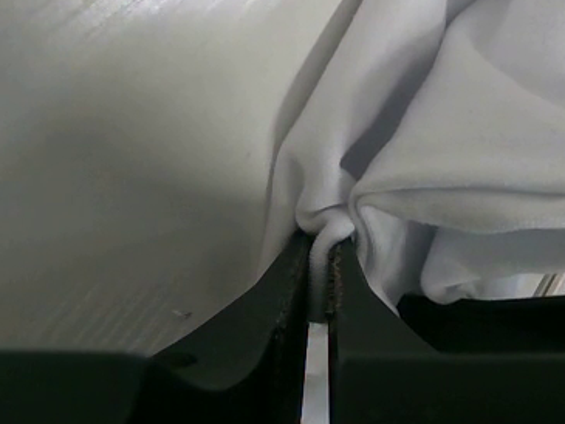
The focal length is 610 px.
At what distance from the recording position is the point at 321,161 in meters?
0.136

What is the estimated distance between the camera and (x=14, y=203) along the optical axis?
0.097m

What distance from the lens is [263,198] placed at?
142mm

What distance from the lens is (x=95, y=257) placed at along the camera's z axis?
11.3cm

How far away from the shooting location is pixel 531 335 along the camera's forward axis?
0.179 meters

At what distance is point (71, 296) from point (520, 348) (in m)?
0.129

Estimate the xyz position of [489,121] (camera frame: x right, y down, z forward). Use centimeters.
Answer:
(5.0, -2.2, 14.2)

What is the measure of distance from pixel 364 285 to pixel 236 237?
0.138 ft

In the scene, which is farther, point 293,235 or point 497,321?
point 497,321

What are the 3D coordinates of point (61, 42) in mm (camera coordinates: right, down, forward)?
(-32, -25, 91)

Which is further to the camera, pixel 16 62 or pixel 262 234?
pixel 262 234

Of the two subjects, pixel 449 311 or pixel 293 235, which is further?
pixel 449 311

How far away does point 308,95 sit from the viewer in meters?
0.138

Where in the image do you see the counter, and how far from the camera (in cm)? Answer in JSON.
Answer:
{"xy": [34, 30], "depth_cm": 8.8}

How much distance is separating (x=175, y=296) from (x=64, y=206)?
0.037 metres

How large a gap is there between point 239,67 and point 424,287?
92 millimetres

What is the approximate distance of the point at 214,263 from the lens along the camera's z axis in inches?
5.44

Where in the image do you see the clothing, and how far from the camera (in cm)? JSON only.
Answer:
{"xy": [545, 76], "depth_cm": 14.6}

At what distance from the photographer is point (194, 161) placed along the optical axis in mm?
121
